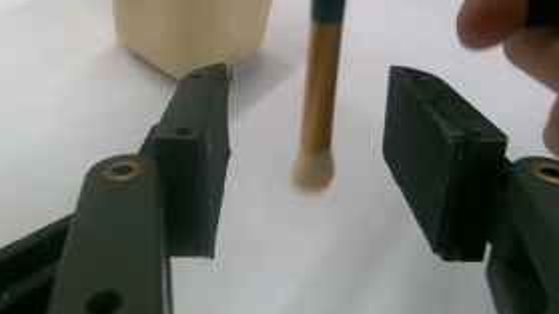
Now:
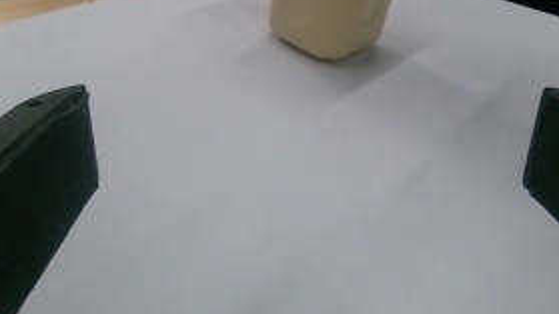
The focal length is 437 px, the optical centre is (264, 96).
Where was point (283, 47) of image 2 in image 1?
[136, 63]
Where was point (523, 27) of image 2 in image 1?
[434, 15]
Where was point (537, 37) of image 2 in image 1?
[449, 28]
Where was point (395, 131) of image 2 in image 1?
[268, 191]
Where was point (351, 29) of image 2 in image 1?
[217, 43]
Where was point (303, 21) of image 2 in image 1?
[153, 31]
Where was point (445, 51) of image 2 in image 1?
[344, 54]
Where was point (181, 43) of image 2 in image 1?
out of view
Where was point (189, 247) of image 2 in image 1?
out of view
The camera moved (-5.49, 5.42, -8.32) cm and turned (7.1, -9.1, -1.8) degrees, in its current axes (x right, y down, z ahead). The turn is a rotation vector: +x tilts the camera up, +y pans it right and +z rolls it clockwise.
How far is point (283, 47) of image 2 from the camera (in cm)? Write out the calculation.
Same point in image 1: (136, 63)
Lens distortion: small
Without the rotation = (136, 63) rotated by (-7.1, 9.1, 1.8) degrees = (209, 115)
Parallax in x = 209 - 283 = -74 px
Pixels from centre = 209 - 264 = -55 px
Depth = (focal length * move right - pixels from centre * move ahead) / parallax = (437 * (-5.49) - (-55) * (-8.32)) / (-74) = (-2399.13 - 457.6) / (-74) = -2856.73 / (-74) = 38.6 cm
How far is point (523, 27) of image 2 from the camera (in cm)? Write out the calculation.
Same point in image 1: (434, 15)
Lens distortion: small
Without the rotation = (434, 15) rotated by (-7.1, 9.1, 1.8) degrees = (518, 73)
Parallax in y = 73 - 27 = 46 px
Pixels from centre = 73 - 96 = -23 px
Depth = (focal length * move down - pixels from centre * move ahead) / parallax = (437 * 5.42 - (-23) * (-8.32)) / 46 = (2368.54 - 191.36) / 46 = 2177.18 / 46 = 47.3 cm
